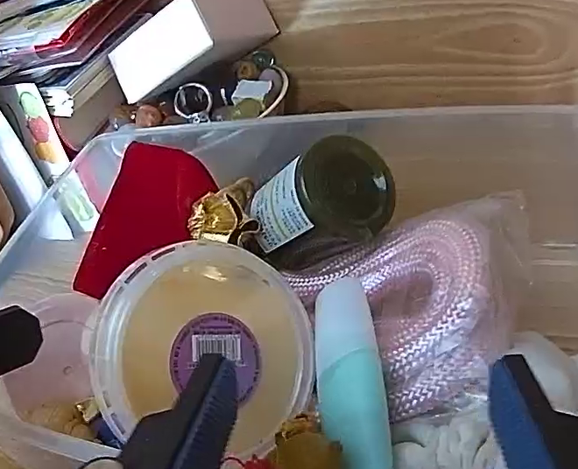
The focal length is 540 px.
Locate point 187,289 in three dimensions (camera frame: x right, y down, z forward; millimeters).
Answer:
(-28, 15, 149)

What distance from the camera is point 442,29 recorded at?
29.0cm

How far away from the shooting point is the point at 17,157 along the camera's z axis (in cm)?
30.3

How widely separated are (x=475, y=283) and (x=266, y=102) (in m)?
0.179

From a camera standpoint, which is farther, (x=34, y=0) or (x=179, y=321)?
(x=34, y=0)

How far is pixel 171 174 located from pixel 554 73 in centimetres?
22.2

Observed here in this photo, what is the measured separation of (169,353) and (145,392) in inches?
0.51

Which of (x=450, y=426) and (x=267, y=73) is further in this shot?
(x=267, y=73)

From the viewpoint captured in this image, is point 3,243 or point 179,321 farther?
point 3,243

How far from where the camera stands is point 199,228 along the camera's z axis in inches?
8.48

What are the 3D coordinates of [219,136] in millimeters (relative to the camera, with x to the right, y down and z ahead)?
(-33, -45, 247)

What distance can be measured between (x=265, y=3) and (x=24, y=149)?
0.572ft

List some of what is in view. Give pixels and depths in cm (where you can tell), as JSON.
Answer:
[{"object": "pink rope", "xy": [429, 283]}, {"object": "round lidded tub", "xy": [203, 338], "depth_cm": 15.0}, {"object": "gourd charm", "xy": [306, 457], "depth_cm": 13.3}, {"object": "dark jar", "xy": [333, 197], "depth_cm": 19.3}, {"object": "teal tube", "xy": [354, 399], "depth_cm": 13.7}]

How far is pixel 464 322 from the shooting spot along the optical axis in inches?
5.67

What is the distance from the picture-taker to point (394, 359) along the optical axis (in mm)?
150

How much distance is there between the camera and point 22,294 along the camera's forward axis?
231mm

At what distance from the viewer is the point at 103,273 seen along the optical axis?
0.766 ft

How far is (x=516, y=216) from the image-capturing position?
0.588 ft
